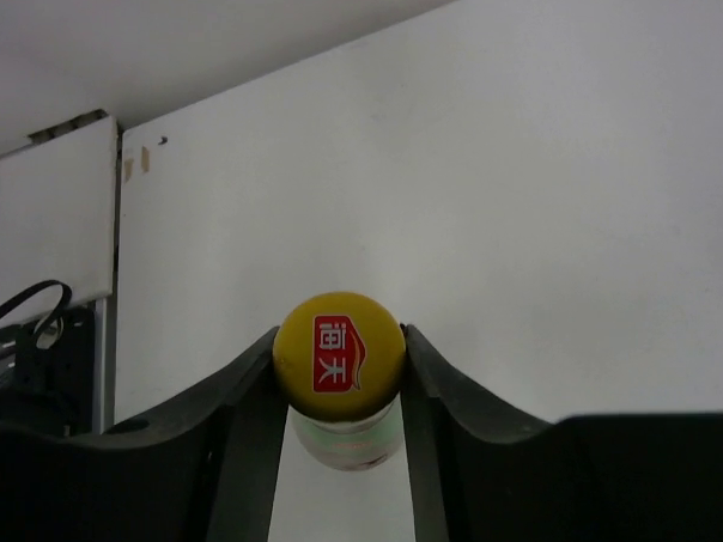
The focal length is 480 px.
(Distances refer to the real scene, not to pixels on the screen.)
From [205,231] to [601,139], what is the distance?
29.6 cm

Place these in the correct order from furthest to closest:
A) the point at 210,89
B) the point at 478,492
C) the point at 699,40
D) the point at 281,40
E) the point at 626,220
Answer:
1. the point at 210,89
2. the point at 281,40
3. the point at 699,40
4. the point at 626,220
5. the point at 478,492

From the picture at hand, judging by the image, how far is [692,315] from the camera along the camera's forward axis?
25.8 centimetres

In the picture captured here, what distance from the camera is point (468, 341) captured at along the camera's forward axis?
0.288m

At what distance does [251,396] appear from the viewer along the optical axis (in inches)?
3.71

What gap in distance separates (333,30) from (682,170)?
0.291m

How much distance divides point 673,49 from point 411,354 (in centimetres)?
33.3

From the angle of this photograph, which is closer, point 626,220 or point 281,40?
point 626,220

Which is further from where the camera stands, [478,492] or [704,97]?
[704,97]

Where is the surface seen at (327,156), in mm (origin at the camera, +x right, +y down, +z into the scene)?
(-27, -90, 370)

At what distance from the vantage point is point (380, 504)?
10.60 inches

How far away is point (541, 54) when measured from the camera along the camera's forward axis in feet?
1.142

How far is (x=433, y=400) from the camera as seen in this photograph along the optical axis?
85 mm

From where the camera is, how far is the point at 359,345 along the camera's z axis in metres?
0.116

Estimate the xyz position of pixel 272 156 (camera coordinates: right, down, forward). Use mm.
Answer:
(-73, -93, 386)

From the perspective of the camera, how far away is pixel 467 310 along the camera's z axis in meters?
0.295

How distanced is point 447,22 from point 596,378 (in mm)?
298

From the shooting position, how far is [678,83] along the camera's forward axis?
309mm

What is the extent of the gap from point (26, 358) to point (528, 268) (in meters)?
0.373

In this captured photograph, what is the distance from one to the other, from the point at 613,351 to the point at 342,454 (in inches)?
7.58

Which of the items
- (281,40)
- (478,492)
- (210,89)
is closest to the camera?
(478,492)

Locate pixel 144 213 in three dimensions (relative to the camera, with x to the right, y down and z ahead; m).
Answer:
(-0.185, -0.049, 0.403)

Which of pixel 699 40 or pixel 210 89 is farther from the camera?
pixel 210 89
